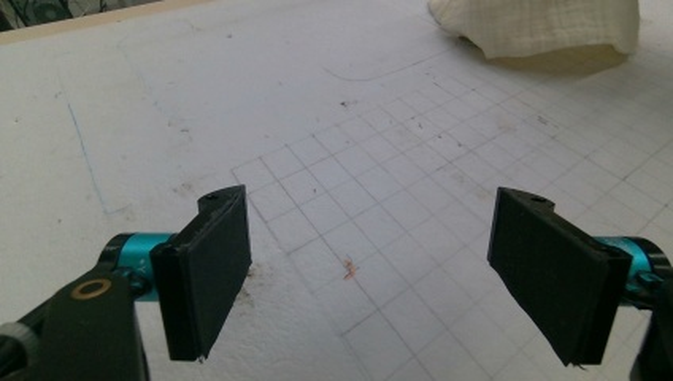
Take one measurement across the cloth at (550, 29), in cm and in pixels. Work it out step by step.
Actual span ~ 16.7 cm
Edge pixels: (445, 29), (638, 29)
Span in the image = 638 - 445 = 193 px
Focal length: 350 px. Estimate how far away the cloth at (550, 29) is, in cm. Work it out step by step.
Distance = focal length * actual span / span in the image = 350 * 16.7 / 193 = 30.3 cm
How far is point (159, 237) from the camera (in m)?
0.081
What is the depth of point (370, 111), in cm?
25.6
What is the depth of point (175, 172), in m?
0.211
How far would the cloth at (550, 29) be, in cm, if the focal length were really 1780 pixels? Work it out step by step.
Distance = focal length * actual span / span in the image = 1780 * 16.7 / 193 = 154.0 cm
